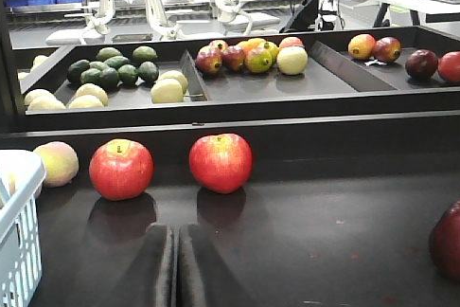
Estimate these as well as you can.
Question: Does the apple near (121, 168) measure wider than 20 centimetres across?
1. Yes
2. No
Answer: 2.

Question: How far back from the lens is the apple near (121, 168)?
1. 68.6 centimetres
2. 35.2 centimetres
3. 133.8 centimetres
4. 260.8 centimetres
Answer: 1.

